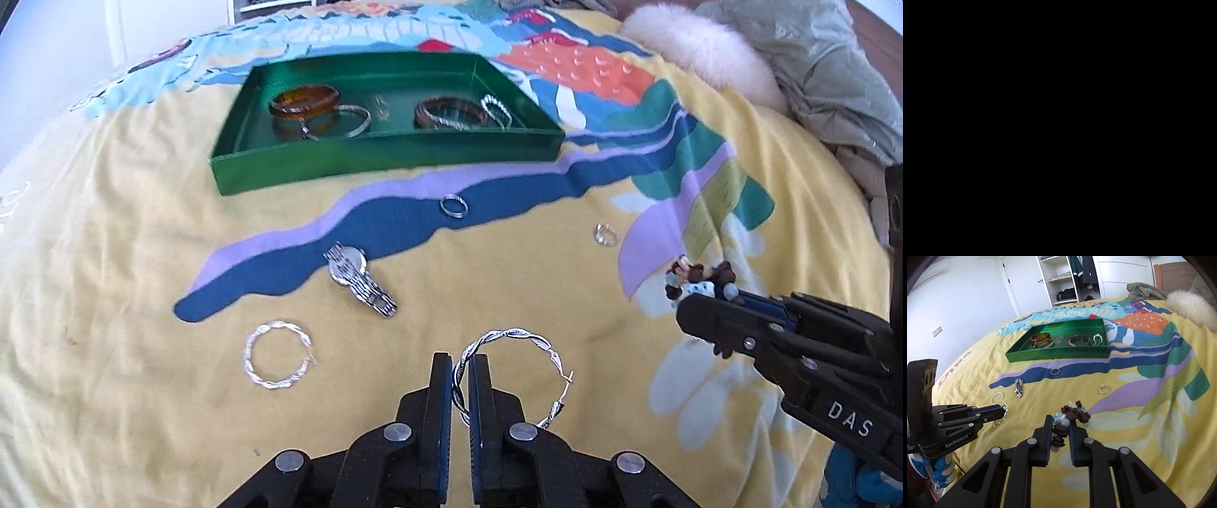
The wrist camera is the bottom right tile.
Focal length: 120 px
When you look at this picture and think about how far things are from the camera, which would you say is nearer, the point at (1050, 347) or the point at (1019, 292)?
The point at (1050, 347).

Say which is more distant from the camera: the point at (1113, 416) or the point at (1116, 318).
The point at (1116, 318).

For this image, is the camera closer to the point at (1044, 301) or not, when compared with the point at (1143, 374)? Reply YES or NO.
NO.

